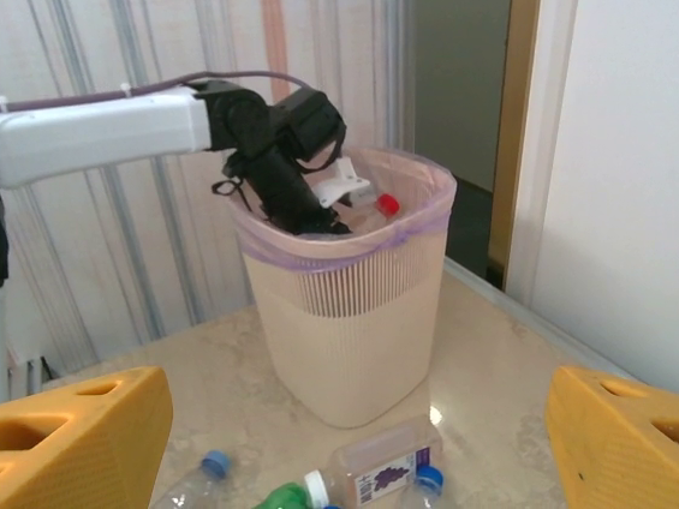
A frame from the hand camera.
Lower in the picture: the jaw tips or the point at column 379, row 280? The jaw tips.
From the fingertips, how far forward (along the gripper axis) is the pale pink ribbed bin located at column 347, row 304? Roughly 365mm.
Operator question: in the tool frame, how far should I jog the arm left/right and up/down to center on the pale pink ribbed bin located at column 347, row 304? Left 12mm, down 255mm.
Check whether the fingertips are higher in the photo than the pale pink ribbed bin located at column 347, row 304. No.
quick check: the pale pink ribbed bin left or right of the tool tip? Left.
